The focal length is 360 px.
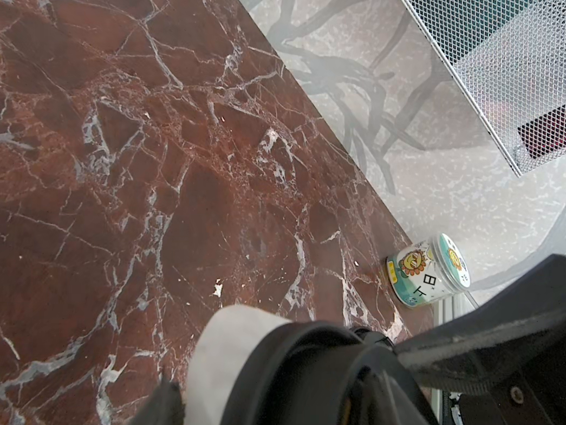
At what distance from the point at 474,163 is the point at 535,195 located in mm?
113

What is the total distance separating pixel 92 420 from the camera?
21.2 centimetres

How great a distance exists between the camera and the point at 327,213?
0.502 m

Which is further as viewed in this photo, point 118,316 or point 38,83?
point 38,83

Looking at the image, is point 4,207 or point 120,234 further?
point 120,234

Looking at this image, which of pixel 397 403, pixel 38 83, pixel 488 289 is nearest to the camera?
pixel 397 403

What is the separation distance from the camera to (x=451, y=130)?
64.2 centimetres

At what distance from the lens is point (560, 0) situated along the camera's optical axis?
45.4cm

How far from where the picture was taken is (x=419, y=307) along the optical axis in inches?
23.11

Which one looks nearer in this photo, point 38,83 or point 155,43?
point 38,83

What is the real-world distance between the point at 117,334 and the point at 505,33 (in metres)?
0.548

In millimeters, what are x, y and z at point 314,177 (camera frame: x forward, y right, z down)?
(521, 45, -48)

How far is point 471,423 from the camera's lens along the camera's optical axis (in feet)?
1.572

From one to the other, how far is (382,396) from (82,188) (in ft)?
0.821

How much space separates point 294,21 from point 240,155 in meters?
0.358

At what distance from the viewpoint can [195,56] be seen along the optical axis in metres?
0.434

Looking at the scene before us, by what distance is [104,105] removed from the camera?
307 mm

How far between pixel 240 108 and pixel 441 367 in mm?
383

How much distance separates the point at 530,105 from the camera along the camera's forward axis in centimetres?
50.0

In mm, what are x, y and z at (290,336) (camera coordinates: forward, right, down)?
(93, 2, 29)

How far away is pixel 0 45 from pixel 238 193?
0.228 metres

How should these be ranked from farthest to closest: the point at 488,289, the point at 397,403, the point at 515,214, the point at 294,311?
the point at 488,289
the point at 515,214
the point at 294,311
the point at 397,403

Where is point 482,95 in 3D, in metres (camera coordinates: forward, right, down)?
(0.500, 0.272, -0.151)
